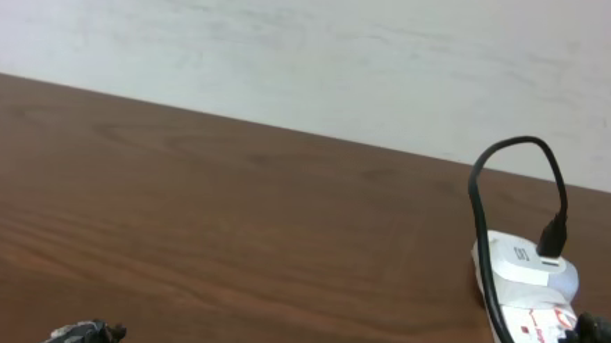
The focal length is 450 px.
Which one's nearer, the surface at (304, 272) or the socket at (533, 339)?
the socket at (533, 339)
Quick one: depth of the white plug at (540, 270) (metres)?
Somewhere near 0.325 m.
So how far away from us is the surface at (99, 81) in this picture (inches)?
The surface at (99, 81) sits about 25.9 in away.
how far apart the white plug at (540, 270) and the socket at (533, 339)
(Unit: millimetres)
Around 59 mm.
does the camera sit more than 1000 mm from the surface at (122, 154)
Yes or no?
no
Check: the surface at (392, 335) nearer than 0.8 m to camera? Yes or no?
yes
